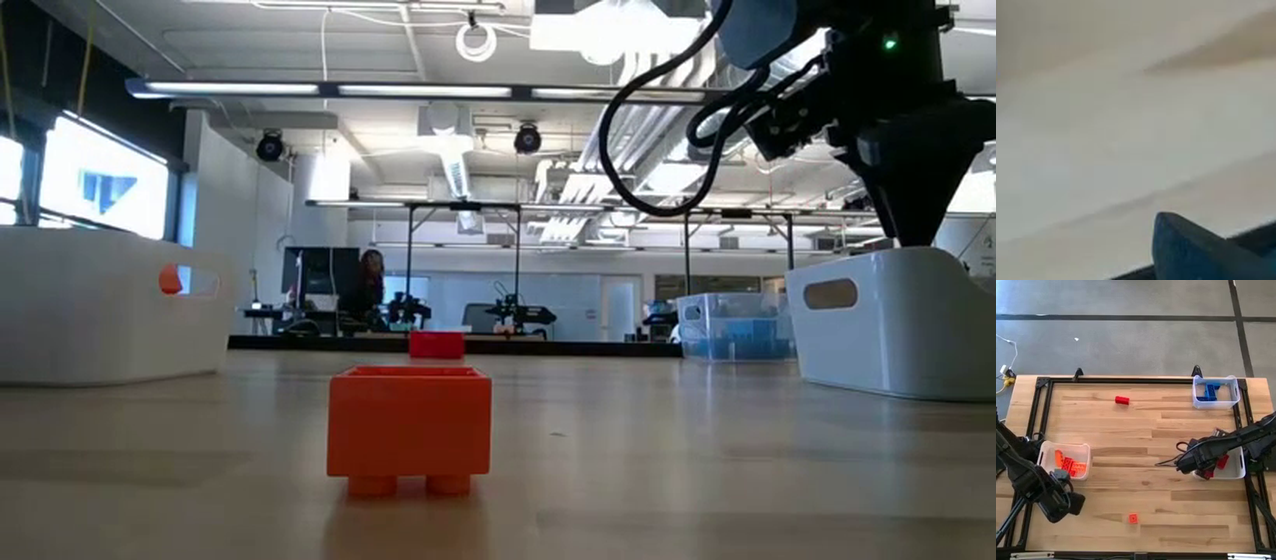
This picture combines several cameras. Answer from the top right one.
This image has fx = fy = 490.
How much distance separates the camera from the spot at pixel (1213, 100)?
265 millimetres
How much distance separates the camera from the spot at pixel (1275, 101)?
280 millimetres
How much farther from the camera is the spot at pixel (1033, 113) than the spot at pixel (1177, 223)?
126 millimetres
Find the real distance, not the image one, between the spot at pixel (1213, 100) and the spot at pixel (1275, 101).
36 millimetres
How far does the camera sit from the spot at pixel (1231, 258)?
87 millimetres
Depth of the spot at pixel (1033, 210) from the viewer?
252 millimetres
